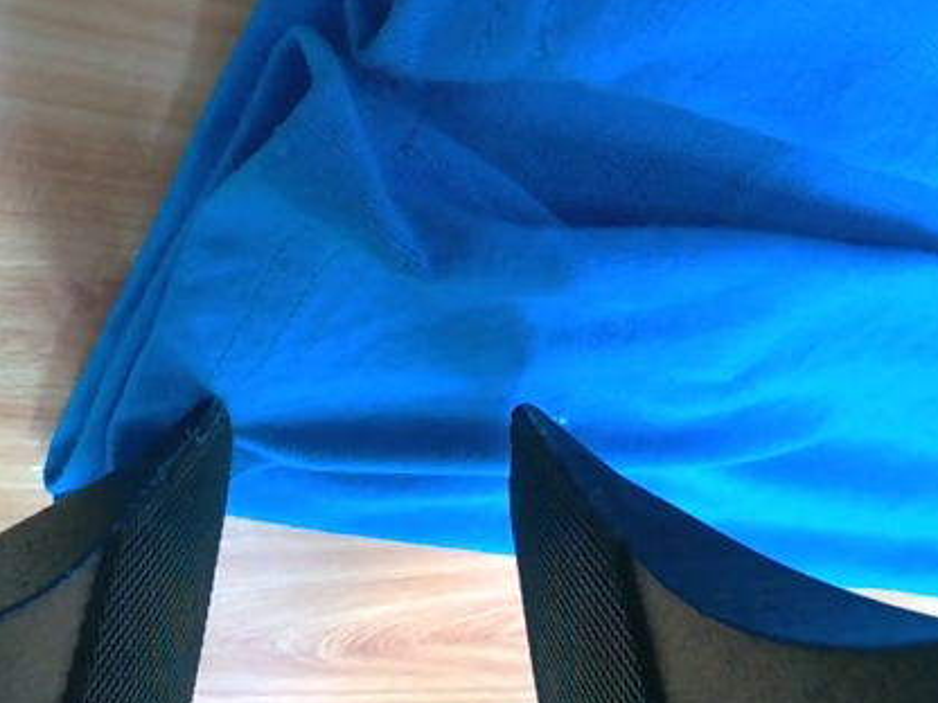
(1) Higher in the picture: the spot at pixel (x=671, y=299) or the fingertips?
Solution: the spot at pixel (x=671, y=299)
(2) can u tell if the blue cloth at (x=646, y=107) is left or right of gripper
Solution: right
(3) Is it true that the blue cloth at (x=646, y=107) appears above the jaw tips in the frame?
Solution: yes
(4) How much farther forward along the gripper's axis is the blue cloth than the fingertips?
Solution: approximately 1.1 cm
